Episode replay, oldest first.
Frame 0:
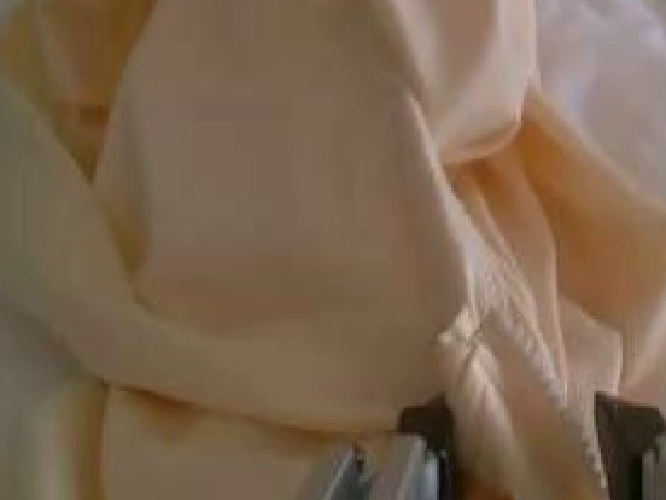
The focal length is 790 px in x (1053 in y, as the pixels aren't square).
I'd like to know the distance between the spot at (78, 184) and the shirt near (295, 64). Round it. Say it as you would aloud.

nine centimetres

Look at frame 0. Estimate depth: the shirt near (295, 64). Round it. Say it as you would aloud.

twenty-eight centimetres

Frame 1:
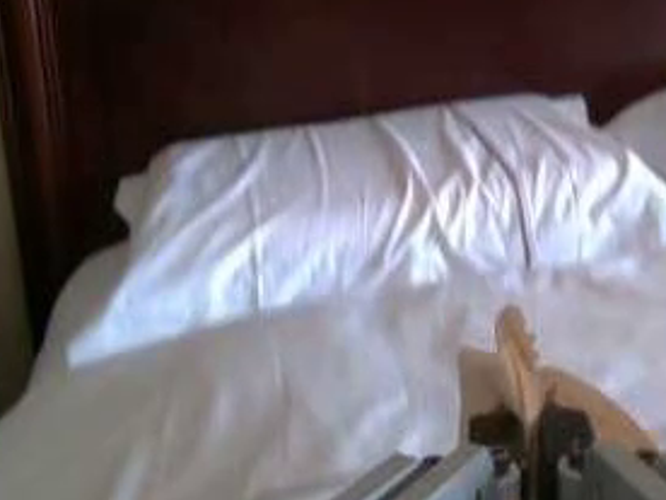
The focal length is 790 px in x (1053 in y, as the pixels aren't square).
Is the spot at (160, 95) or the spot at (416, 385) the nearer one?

the spot at (416, 385)

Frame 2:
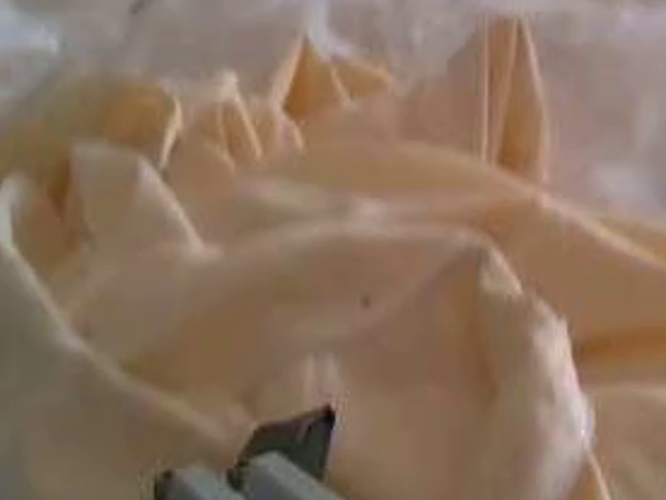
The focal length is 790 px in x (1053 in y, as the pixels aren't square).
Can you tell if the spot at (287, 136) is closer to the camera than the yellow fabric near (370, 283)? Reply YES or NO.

NO

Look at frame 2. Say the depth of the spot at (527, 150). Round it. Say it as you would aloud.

forty centimetres

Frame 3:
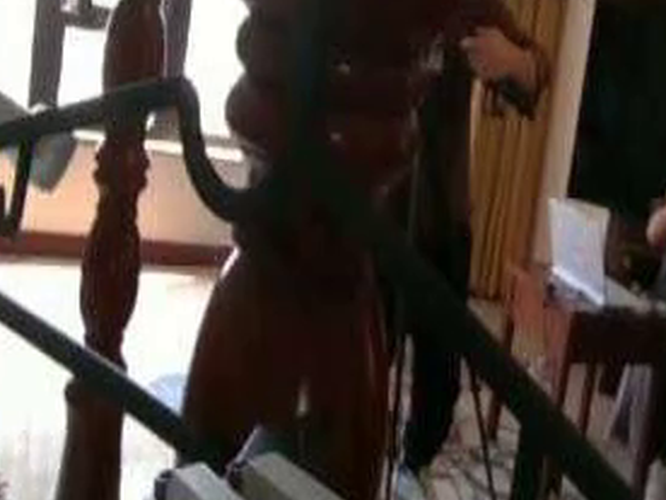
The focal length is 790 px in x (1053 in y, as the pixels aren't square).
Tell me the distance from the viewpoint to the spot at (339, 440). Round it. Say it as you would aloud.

thirty-one centimetres

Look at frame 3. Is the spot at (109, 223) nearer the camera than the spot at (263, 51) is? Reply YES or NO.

NO

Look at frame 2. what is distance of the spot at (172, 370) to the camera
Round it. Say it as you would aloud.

thirty-three centimetres

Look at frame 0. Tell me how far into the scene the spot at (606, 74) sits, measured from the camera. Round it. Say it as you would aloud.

forty-one centimetres

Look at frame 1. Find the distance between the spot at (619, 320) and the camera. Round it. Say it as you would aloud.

seventy-three centimetres

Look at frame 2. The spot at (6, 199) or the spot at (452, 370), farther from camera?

the spot at (6, 199)

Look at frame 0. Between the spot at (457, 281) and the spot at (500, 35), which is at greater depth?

the spot at (500, 35)

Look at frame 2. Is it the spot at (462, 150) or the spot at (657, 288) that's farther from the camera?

the spot at (462, 150)

